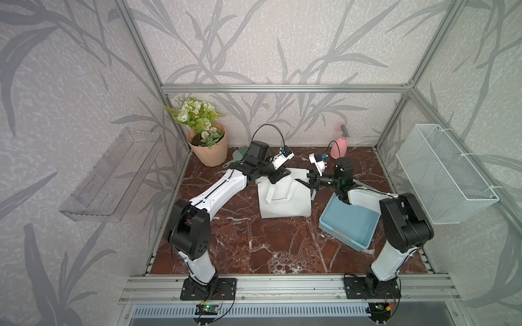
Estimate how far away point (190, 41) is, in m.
0.823
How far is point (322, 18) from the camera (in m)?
0.769
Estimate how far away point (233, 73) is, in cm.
93.0
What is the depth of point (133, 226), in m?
0.809
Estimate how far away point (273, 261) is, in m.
0.815
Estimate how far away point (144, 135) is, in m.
0.880
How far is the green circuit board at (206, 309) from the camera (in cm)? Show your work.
True span ≈ 7.7 cm
Endpoints: (195, 309), (217, 309)
Span in pixels = 217 − 195 = 22 px
Focal length ≈ 200 px
Depth = focal length × true span ÷ span in pixels = 200 × 7.7 ÷ 22 = 70.0 cm
